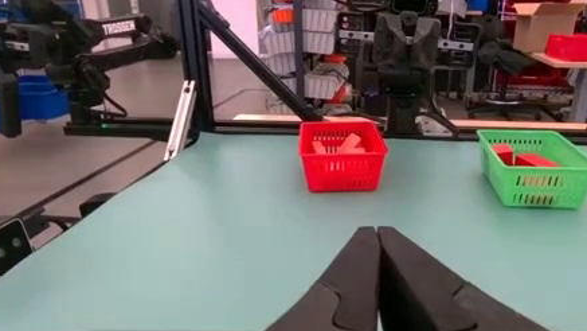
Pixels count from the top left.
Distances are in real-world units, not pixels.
Find the distance between the spot at pixel 267,289 and the spot at pixel 537,108. 370.7 centimeters
Find the distance between the spot at pixel 156,300 and the spot at pixel 546,4. 252.8 centimeters
Find the distance between the spot at pixel 528,101 and the spot at pixel 160,273. 376.7 centimeters
Give me the range from the camera to the spot at pixel 528,101. 347.7 centimeters
distance from camera to the spot at pixel 267,289? 37.4 centimeters
